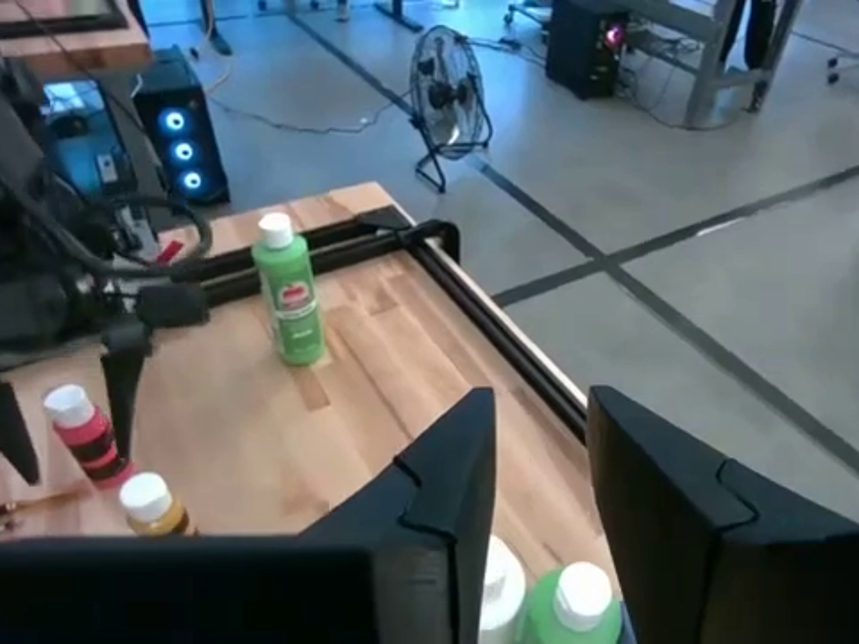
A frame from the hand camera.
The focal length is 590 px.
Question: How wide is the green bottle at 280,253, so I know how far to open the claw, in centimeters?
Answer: ~4.6 centimeters

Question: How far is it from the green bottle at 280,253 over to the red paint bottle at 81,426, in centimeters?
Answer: ~20.8 centimeters

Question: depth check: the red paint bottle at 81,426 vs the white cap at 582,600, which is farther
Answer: the red paint bottle

